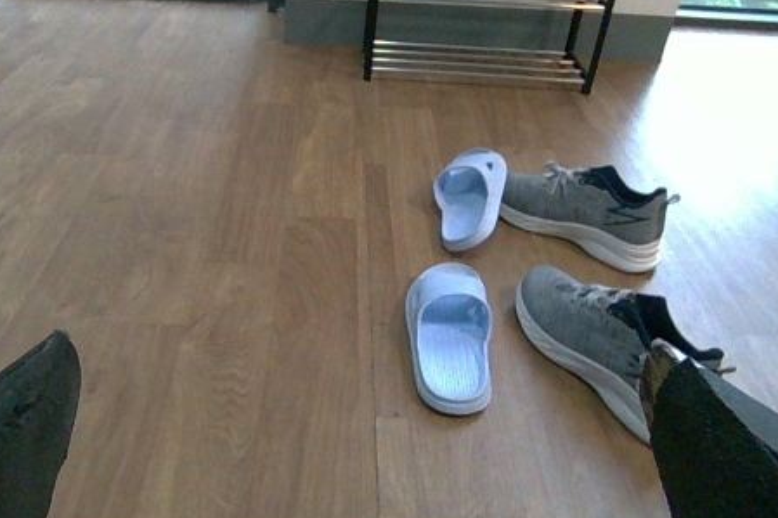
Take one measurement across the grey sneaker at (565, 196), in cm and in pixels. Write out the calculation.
Actual size ≈ 22.5 cm
Opposite edges: (509, 173), (661, 237)
Size in the image = √((661 - 509)² + (237 - 173)²) = 165 px
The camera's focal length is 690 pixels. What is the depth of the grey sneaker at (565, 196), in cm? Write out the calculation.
Depth = focal length · actual size / size in the image = 690 · 22.5 / 165 = 94.1 cm
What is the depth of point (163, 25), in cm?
180.6
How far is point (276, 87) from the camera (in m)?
1.455
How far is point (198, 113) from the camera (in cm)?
134.9
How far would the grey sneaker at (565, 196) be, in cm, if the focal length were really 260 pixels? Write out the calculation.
Depth = focal length · actual size / size in the image = 260 · 22.5 / 165 = 35.5 cm
